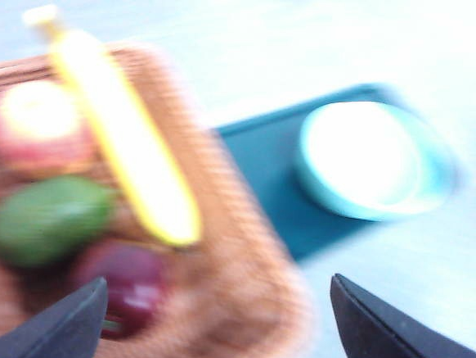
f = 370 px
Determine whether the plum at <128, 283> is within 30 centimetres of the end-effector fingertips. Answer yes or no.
Yes.
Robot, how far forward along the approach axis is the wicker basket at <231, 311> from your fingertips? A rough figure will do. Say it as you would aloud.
Thirteen centimetres.
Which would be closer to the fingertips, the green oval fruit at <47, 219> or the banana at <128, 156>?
The green oval fruit.
